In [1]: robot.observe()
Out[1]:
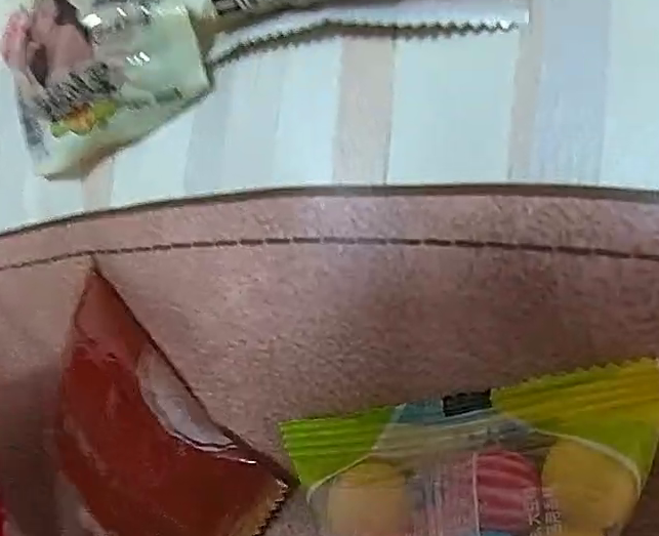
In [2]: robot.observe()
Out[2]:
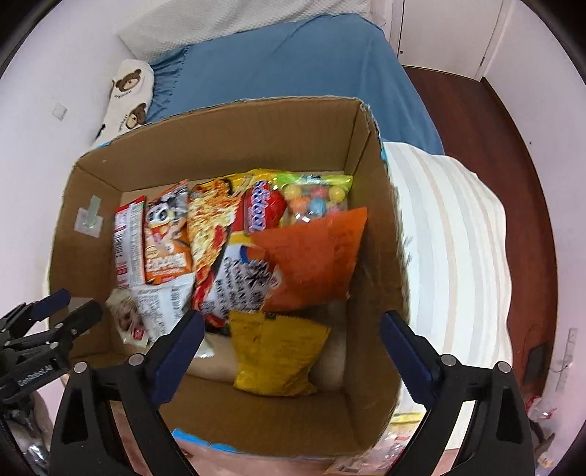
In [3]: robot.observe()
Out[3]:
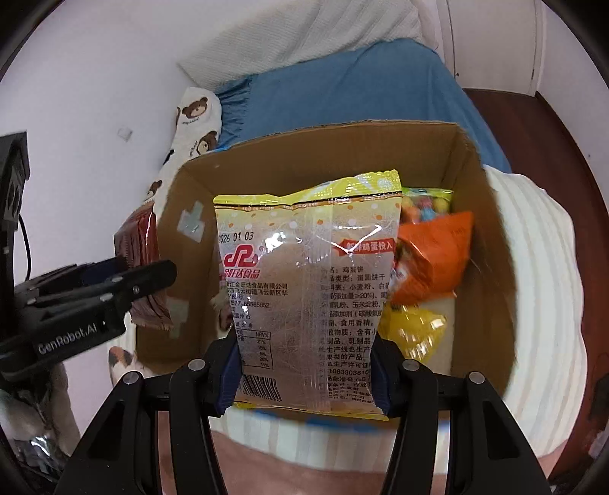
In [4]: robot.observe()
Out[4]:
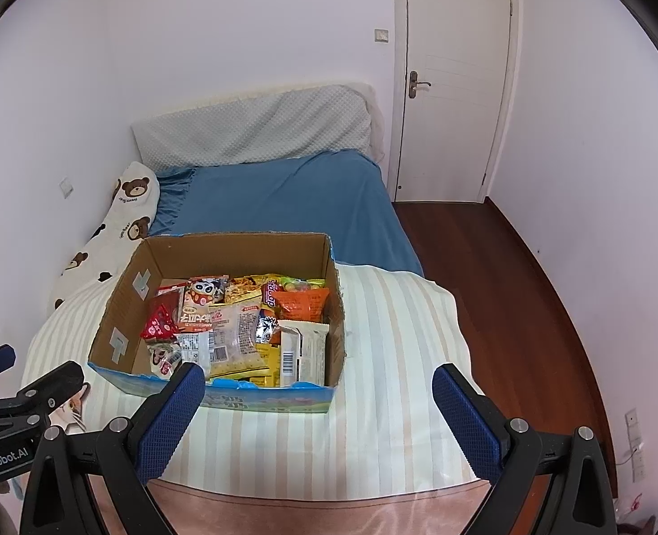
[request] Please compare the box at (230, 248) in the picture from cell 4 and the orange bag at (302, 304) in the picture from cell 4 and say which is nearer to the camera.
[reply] the orange bag
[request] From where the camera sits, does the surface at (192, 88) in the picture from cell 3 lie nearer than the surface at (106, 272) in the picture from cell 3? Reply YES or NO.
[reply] NO
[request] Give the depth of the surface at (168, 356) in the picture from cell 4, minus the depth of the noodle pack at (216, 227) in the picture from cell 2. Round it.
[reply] 14 cm
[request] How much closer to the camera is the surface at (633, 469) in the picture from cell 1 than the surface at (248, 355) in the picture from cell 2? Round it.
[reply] 8 cm
